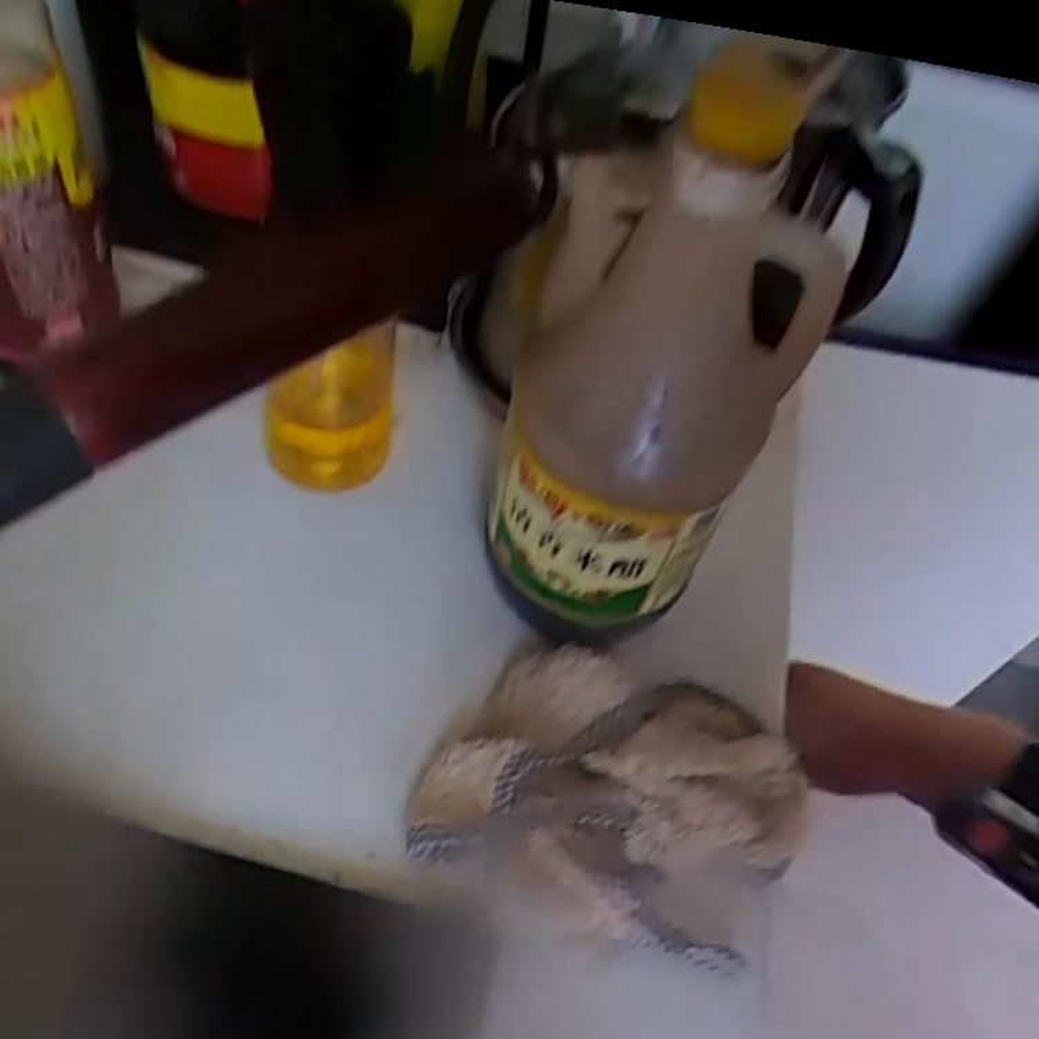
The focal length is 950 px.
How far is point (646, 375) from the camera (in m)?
0.274
